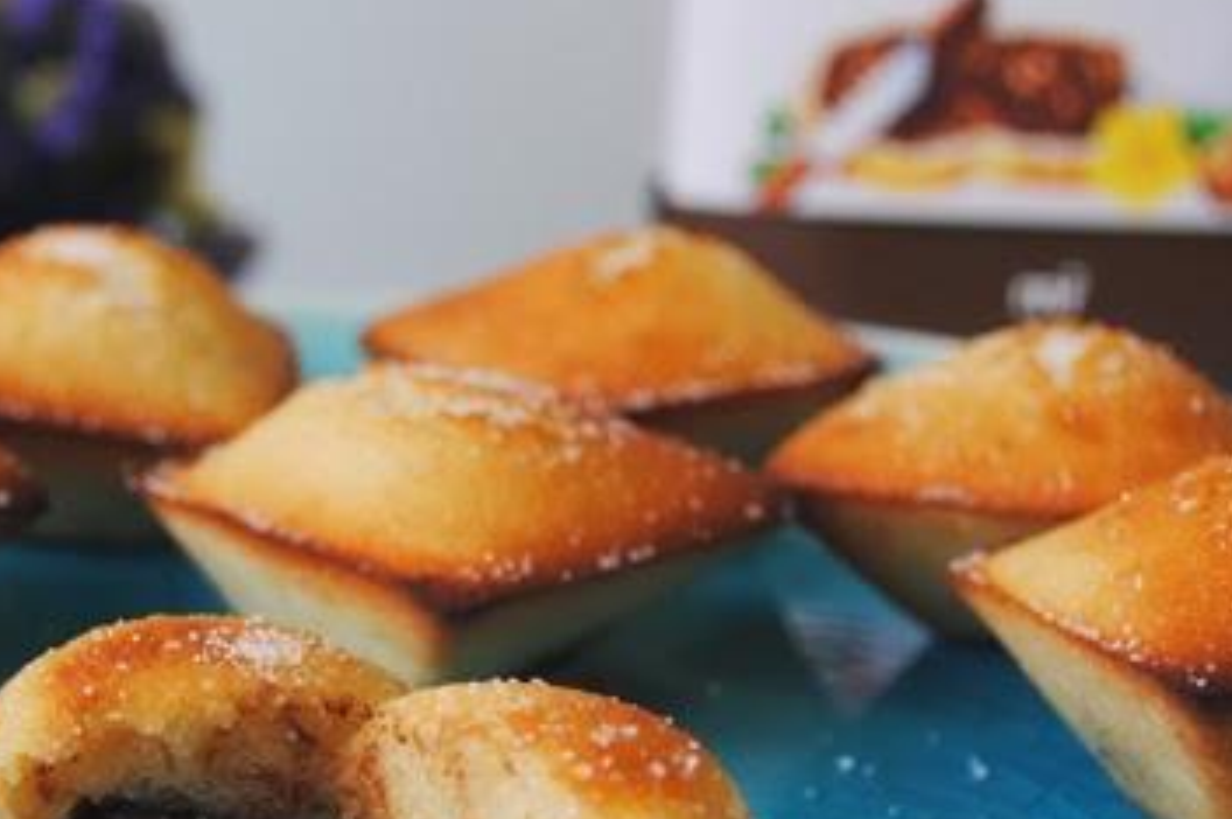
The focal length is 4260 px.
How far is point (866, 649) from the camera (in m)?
0.48
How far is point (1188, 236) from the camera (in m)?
0.63
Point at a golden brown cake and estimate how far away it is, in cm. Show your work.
Location: (453, 516)
Edges: (159, 516), (768, 516)
Apparent size = 768 − 159 = 609 px
True size ≈ 6.4 cm
Distance = focal length × true size / apparent size = 4260 × 6.4 / 609 = 44.8 cm
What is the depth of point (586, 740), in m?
0.37
